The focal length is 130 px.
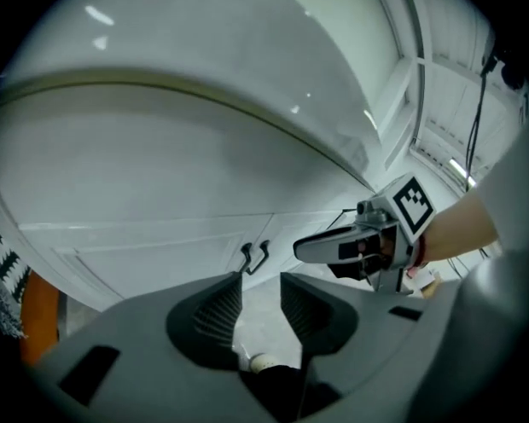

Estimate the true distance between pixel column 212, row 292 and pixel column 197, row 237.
I get 72 millimetres.
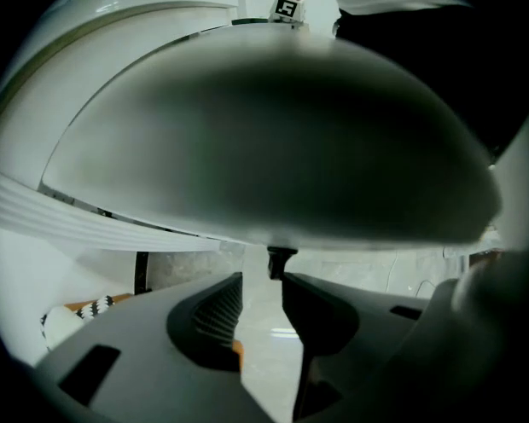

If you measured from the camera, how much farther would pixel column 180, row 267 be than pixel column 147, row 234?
384 millimetres more distance.
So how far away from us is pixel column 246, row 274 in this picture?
I'd say 620 millimetres.
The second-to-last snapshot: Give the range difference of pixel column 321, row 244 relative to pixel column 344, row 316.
Around 102 millimetres, I think.
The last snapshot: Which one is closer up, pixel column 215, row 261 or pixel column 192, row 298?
Pretty sure it's pixel column 192, row 298.
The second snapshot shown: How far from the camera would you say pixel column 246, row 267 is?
Depth: 630 millimetres.
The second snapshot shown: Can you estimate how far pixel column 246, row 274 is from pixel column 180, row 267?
Straight line: 362 millimetres.
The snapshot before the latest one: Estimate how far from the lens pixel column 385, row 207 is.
Depth: 134 millimetres.
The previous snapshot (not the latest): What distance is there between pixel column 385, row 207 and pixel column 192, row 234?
Best guess: 233 millimetres.
